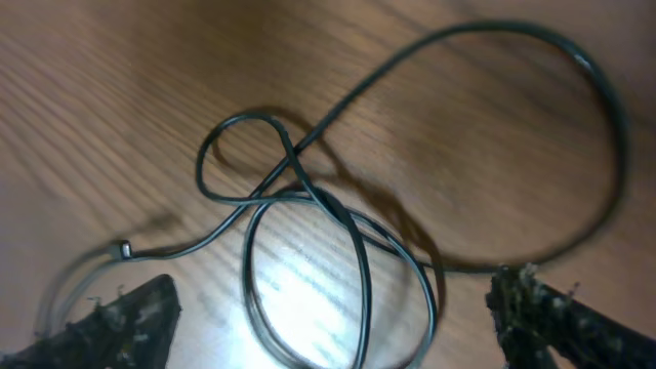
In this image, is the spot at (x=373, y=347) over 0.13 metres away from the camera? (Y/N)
Y
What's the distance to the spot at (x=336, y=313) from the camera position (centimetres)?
Roughly 19.3 centimetres
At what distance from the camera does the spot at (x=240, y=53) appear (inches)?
Roughly 8.1 inches
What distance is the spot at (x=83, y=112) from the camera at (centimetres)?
Roughly 24.5 centimetres
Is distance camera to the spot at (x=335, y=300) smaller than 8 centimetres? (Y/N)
N
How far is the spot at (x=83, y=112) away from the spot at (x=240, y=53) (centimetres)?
Roughly 13.6 centimetres
